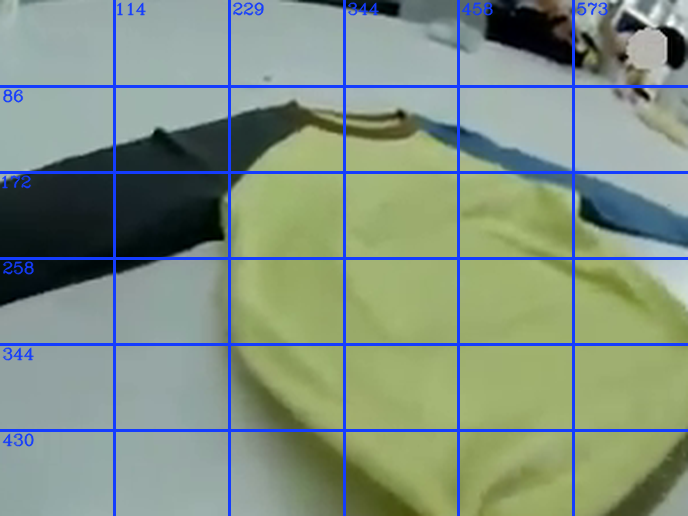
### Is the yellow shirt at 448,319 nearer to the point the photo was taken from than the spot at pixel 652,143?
yes

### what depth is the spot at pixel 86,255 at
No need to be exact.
~235 millimeters

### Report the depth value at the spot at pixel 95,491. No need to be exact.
~145 millimeters

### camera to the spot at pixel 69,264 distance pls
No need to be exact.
~227 millimeters

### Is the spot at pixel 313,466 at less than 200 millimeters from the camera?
yes

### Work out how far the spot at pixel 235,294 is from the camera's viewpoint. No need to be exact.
~223 millimeters

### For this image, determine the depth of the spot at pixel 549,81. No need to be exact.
~1070 millimeters

